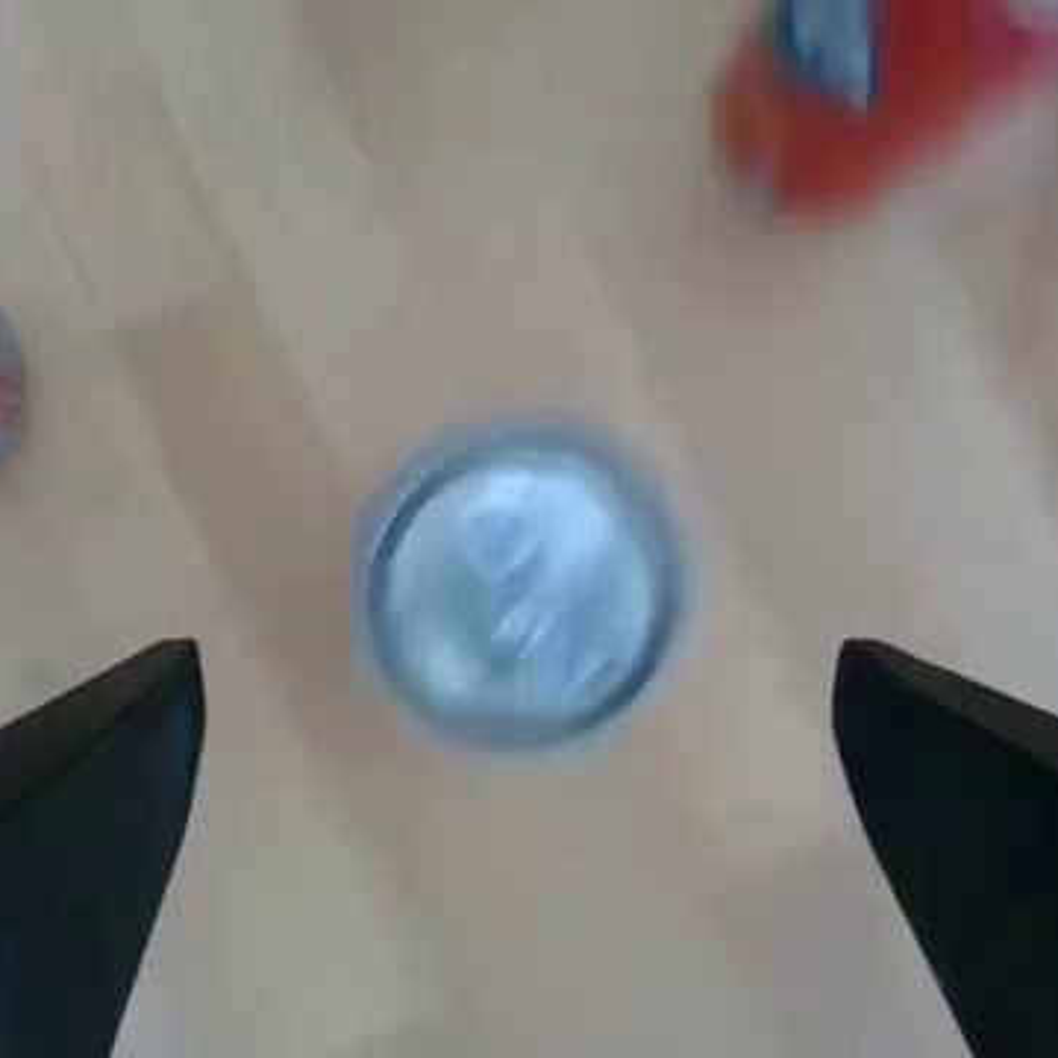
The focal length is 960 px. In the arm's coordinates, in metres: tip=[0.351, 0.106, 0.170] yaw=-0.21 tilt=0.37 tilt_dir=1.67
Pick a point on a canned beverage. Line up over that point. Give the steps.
Canned beverage: pixel (518, 577)
Where the gripper would land: (549, 589)
Gap right in the image ≈ -0.009 m
Gap up in the image ≈ 0.003 m
Image right, in the arm's axes = (cos(yaw), sin(yaw)) = (cos(-0.21), sin(-0.21)) = (0.978, -0.208)
Image up, in the arm's axes = (-sin(yaw), cos(yaw)) = (0.208, 0.978)
Move = gap right · image right + gap up · image up = -0.009 · (0.978, -0.208) + 0.003 · (0.208, 0.978) = (-0.008, 0.005) m
Goal = tip + move = (0.351, 0.106) + (-0.008, 0.005) = (0.343, 0.111) m
Length of the move = √((-0.008)² + 0.005²) = 0.009 m
Lined up before moving (within 0.02 m)? 0.009 < 0.02, so yes
